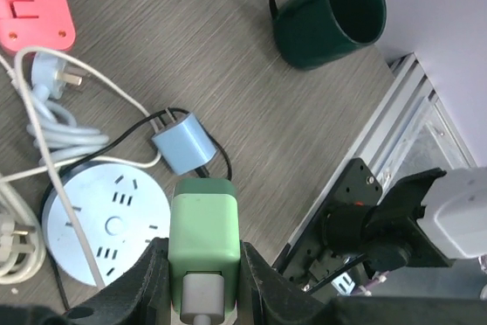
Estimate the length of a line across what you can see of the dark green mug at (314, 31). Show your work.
Real size: about 11.4 cm
Edges: (273, 31), (381, 31)
Size in pixels = 381 - 273 = 108 px
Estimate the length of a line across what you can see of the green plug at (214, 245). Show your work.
Real size: about 2.5 cm
Edges: (170, 244), (239, 247)
Size in pixels = sqrt((239 - 170)^2 + (247 - 244)^2) = 69 px
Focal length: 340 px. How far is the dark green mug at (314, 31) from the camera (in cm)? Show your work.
Distance = focal length * real size / size in pixels = 340 * 11.4 / 108 = 35.9 cm
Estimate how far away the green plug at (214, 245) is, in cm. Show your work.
Distance = focal length * real size / size in pixels = 340 * 2.5 / 69 = 12.3 cm
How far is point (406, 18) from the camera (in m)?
0.487
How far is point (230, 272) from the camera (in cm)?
12.1
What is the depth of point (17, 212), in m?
0.255
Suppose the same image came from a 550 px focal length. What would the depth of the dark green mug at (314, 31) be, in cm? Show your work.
Distance = focal length * real size / size in pixels = 550 * 11.4 / 108 = 58.1 cm
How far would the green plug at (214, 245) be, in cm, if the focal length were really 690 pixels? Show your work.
Distance = focal length * real size / size in pixels = 690 * 2.5 / 69 = 25.0 cm
